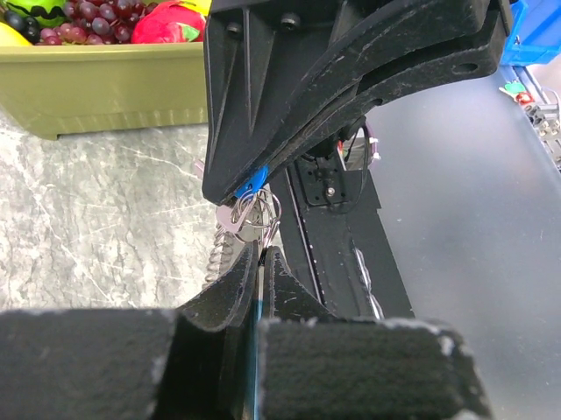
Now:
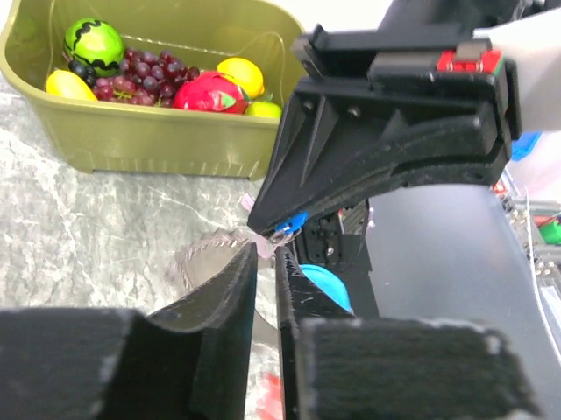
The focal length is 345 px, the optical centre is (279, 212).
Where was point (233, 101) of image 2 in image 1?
[197, 32]
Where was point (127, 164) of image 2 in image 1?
[94, 123]
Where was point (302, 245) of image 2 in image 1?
[300, 189]
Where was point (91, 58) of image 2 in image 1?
[28, 5]
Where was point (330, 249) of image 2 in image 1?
[331, 190]
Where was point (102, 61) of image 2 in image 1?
[41, 8]
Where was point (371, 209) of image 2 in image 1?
[373, 140]
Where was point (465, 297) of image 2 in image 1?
[489, 224]
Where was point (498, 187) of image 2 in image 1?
[523, 98]
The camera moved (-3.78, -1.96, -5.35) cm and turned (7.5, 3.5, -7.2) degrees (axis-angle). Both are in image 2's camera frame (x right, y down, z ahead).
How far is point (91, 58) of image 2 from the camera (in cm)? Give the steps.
Match in image 1: (28, 5)
Lens distortion: small
Corrected for the turn = (28, 5) rotated by (-7.5, -3.5, 7.2) degrees = (39, 26)
Shift in x = 39 - 91 = -52 px
Pixels from centre = 39 - 279 = -240 px
Depth = (focal length × move right - pixels from centre × move ahead) / shift = (345 × (-3.78) - (-240) × (-5.35)) / (-52) = (-1304.1 - 1284) / (-52) = -2588.1 / (-52) = 49.8 cm
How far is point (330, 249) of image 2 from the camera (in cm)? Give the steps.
Match in image 1: (331, 190)
Lens distortion: small
Corrected for the turn = (331, 190) rotated by (-7.5, -3.5, 7.2) degrees = (309, 240)
Shift in x = 309 - 330 = -21 px
Pixels from centre = 309 - 279 = 30 px
Depth = (focal length × move right - pixels from centre × move ahead) / shift = (345 × (-3.78) - 30 × (-5.35)) / (-21) = (-1304.1 - (-160.5)) / (-21) = -1143.6 / (-21) = 54.5 cm
